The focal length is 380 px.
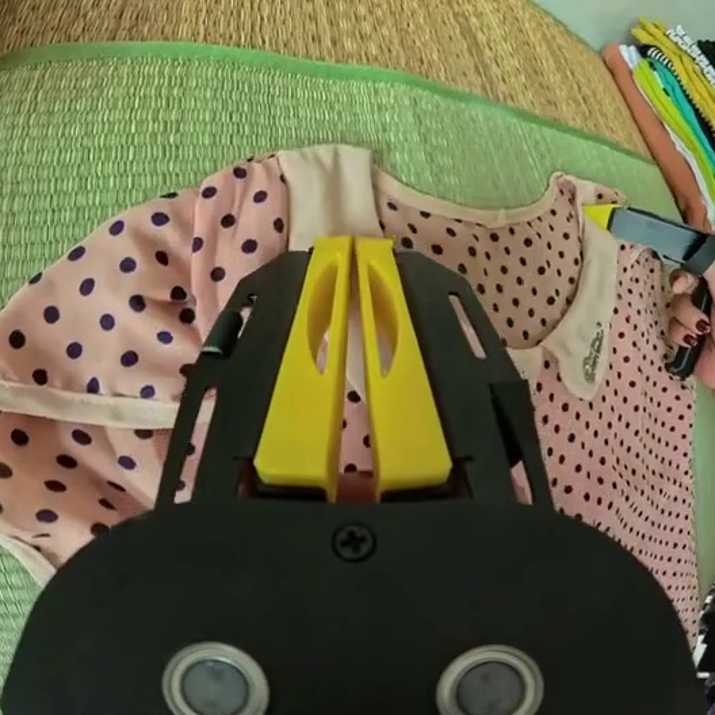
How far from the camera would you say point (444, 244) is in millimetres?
329

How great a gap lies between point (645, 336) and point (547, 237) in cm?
25.9

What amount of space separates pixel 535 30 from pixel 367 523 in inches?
35.11

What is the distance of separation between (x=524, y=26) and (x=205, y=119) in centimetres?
68.8

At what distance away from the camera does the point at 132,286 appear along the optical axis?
0.20 meters

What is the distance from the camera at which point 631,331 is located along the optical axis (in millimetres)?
475

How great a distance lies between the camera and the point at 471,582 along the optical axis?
53 mm

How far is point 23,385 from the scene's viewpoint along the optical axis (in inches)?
6.65

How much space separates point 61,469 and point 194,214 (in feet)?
0.59

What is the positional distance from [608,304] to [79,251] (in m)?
0.57

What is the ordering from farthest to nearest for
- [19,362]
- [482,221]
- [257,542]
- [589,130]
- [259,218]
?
[589,130] > [482,221] > [259,218] > [19,362] > [257,542]

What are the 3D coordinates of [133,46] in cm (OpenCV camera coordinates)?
(-19.6, -24.8, 21.2)

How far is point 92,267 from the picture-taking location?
0.19m

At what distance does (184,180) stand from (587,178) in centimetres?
59.0

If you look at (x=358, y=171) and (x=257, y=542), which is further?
(x=358, y=171)

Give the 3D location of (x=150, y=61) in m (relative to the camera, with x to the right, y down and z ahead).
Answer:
(-0.177, -0.233, 0.220)

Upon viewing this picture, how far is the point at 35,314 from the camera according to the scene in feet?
0.58

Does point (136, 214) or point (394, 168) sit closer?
point (136, 214)

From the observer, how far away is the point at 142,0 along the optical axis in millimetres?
213

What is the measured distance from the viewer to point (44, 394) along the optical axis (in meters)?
0.18

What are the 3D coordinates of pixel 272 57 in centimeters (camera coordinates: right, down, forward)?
(-8.1, -27.1, 27.0)

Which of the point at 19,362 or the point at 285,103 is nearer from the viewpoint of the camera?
the point at 19,362

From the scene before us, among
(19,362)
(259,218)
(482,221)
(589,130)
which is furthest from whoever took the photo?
(589,130)
